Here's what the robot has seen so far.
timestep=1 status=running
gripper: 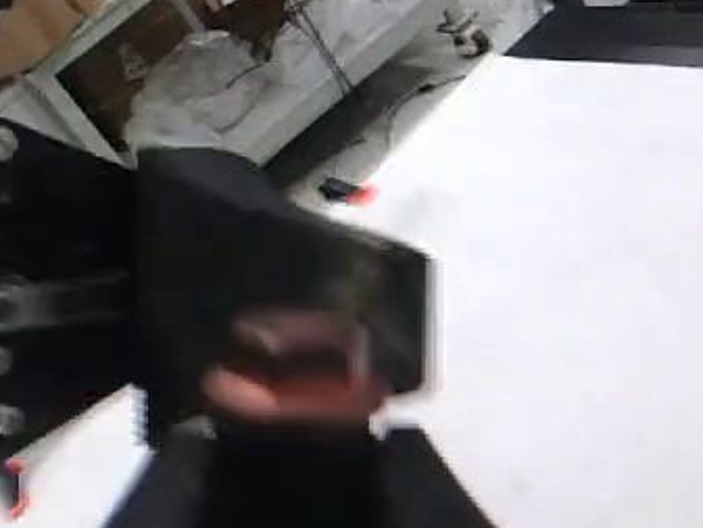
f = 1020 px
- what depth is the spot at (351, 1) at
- I'd say 2641 millimeters.
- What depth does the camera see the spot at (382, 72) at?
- The spot at (382, 72) sits about 2668 millimeters away.
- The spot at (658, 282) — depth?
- Depth: 517 millimeters.
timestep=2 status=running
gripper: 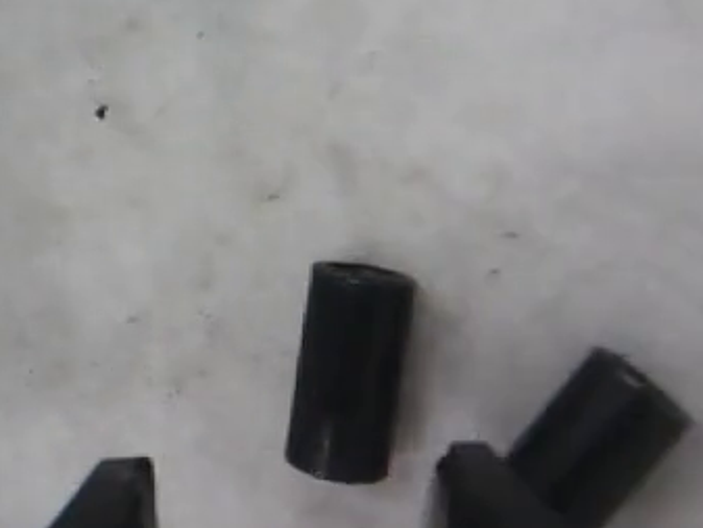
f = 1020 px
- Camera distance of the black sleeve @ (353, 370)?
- 161 millimeters or so.
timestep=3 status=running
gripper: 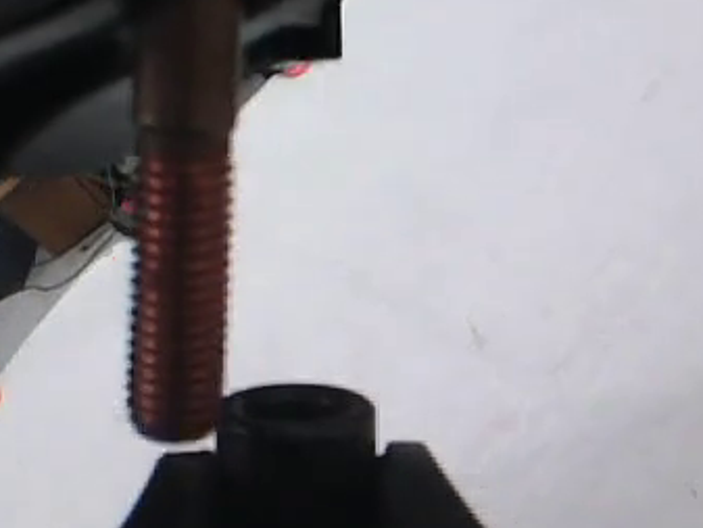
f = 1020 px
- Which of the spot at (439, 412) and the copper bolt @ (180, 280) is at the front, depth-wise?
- The copper bolt @ (180, 280) sits closer.
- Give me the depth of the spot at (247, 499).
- Its depth is about 107 millimeters.
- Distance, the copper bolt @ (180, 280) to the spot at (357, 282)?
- My estimate is 419 millimeters.
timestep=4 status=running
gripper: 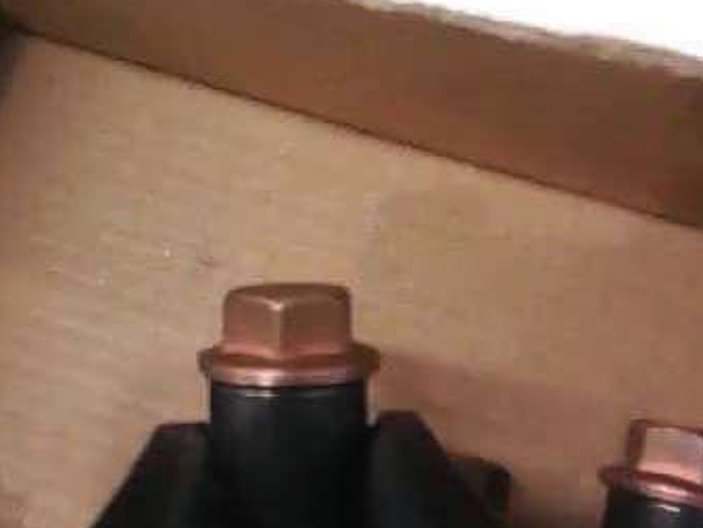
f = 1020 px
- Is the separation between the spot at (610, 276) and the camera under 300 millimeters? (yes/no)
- yes
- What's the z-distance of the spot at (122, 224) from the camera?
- Roughly 154 millimeters from the viewpoint.
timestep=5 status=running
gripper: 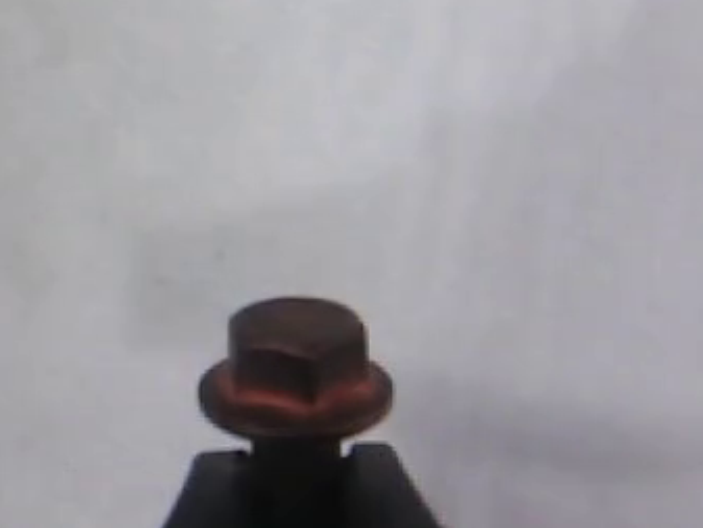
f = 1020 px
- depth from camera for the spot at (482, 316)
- Somewhere near 180 millimeters.
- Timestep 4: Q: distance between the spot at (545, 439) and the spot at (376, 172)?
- Approximately 45 millimeters.
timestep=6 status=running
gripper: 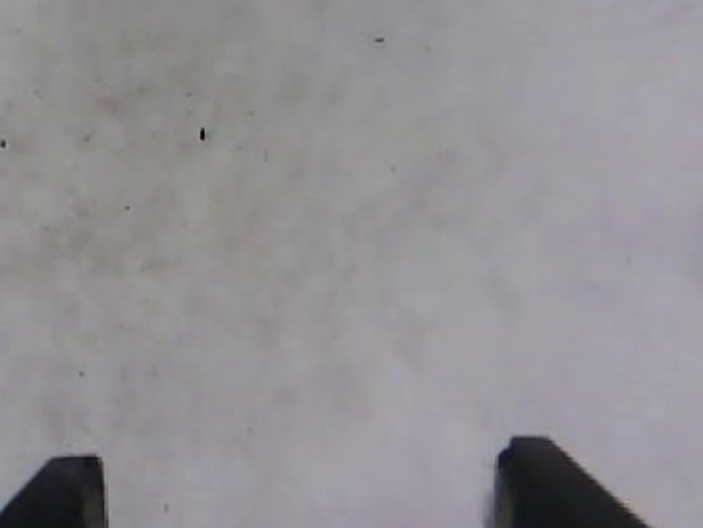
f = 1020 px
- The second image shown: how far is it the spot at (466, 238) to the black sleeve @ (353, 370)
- That's roughly 27 millimeters.
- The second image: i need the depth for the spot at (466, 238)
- Around 163 millimeters.
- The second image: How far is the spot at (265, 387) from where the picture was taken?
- It's 170 millimeters away.
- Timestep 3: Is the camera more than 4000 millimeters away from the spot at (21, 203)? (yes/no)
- no
